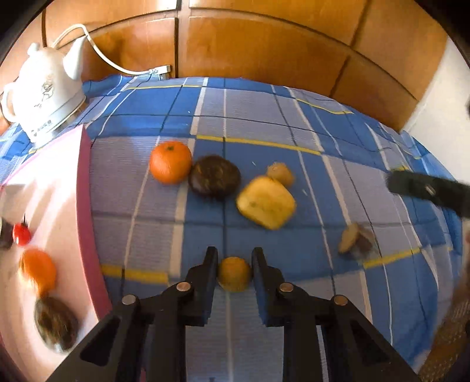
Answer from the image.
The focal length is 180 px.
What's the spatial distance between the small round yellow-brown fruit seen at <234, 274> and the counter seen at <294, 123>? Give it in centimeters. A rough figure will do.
24

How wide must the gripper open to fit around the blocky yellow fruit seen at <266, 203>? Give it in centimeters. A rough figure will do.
5

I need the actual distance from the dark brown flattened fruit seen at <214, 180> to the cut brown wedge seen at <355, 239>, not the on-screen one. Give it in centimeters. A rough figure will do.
13

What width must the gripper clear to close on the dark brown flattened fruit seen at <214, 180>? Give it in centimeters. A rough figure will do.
4

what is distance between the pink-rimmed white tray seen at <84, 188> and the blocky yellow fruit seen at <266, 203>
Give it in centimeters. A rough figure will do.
16

